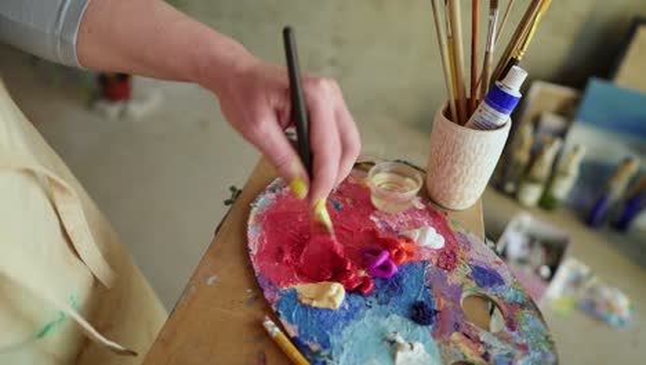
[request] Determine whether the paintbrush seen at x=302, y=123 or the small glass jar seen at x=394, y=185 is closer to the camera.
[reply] The paintbrush is closer.
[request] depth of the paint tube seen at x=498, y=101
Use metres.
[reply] 0.581 metres or so.
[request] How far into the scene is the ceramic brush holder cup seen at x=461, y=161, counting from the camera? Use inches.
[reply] 24.5 inches or so.
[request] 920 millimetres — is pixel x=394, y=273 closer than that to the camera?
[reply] yes
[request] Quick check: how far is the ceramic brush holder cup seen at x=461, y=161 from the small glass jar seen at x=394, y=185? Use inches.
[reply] I get 3.0 inches.
